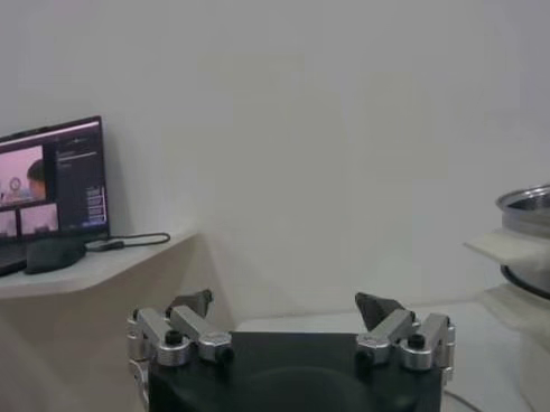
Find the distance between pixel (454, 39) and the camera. 673 millimeters
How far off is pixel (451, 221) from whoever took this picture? 693 millimeters
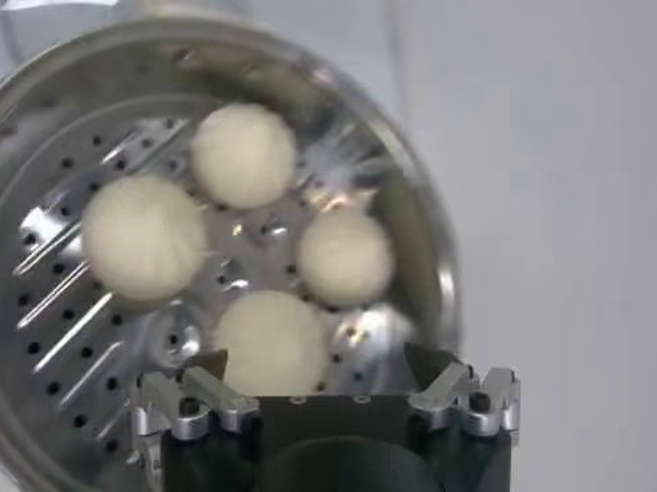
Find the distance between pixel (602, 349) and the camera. 417 millimeters
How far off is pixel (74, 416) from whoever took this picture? 232 millimeters
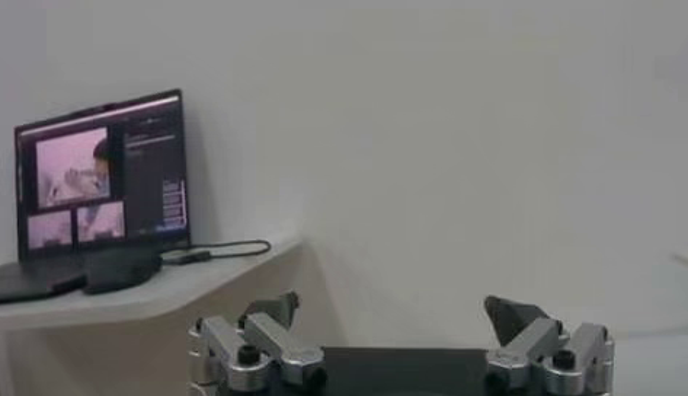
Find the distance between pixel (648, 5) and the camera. 626 millimeters
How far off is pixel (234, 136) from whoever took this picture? 832 millimeters
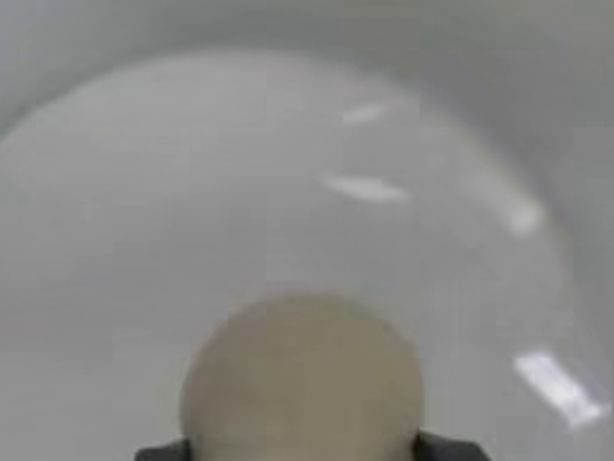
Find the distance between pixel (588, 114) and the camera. 393 millimeters
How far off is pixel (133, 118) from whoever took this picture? 315 millimeters
